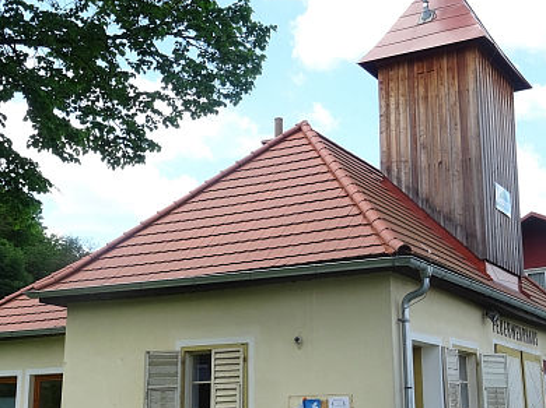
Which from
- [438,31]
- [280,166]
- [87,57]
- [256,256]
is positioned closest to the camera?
[87,57]

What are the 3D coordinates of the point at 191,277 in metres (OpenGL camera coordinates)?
(-1.07, -0.96, -10.90)

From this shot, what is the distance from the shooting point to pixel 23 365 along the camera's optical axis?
14886mm

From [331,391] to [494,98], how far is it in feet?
26.7

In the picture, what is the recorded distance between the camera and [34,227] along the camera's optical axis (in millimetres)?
10665

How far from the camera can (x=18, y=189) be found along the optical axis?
9457mm

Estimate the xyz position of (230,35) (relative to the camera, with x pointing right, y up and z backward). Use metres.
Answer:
(-0.47, 1.87, -9.36)

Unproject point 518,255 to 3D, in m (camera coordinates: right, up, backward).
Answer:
(4.82, -1.00, -16.34)

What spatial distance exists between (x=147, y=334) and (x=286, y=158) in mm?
3698

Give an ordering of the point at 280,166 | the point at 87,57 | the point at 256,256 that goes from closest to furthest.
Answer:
the point at 87,57 → the point at 256,256 → the point at 280,166

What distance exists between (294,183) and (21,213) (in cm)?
423

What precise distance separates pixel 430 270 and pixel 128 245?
16.0 ft

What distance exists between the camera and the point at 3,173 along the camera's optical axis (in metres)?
9.36

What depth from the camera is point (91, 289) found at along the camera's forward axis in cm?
1165

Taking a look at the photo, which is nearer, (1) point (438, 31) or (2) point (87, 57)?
(2) point (87, 57)

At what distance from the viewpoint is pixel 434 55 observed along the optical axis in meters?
15.5

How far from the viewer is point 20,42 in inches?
335

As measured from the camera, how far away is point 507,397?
12361 mm

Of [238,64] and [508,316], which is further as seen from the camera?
[508,316]

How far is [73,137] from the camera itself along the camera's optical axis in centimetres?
928

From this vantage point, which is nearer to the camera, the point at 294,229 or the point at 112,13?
the point at 112,13

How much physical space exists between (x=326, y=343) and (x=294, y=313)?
0.59 m

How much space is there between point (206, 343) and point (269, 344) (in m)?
0.94
